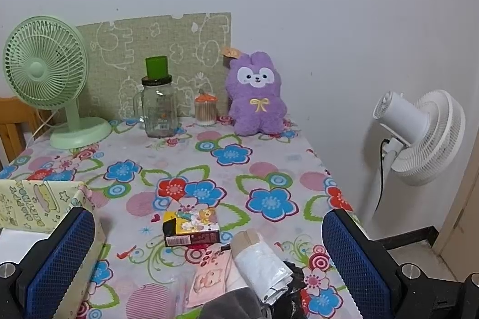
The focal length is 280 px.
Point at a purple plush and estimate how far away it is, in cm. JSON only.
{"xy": [251, 83], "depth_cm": 65.2}
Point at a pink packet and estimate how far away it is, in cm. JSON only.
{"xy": [208, 285], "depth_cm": 24.9}
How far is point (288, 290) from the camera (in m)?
0.23
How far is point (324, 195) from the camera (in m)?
0.43
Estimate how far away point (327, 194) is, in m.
0.42
